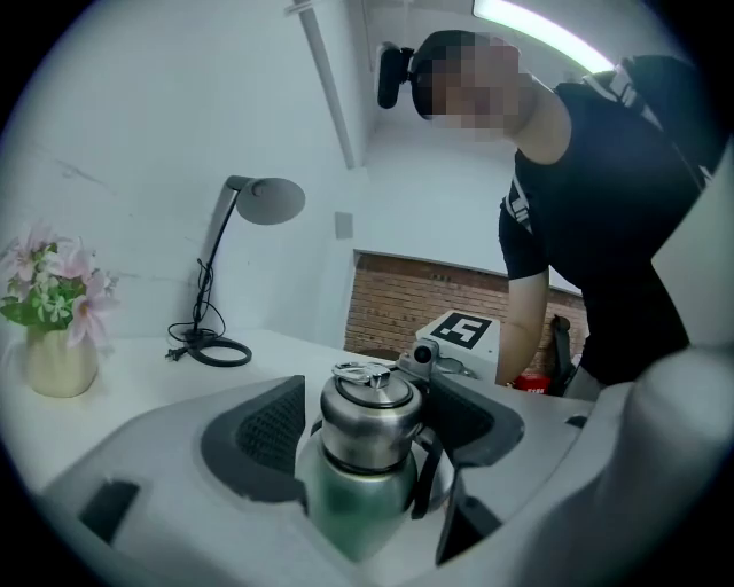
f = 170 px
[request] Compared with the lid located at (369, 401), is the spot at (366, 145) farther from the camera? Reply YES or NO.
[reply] YES.
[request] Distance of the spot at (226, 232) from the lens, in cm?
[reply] 43.7
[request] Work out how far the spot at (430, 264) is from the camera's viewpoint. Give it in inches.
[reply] 61.5
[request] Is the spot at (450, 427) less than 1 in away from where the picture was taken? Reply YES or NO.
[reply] NO.
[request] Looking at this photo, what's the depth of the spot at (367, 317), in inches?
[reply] 62.1
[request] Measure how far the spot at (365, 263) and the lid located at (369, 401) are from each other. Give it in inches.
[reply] 63.1
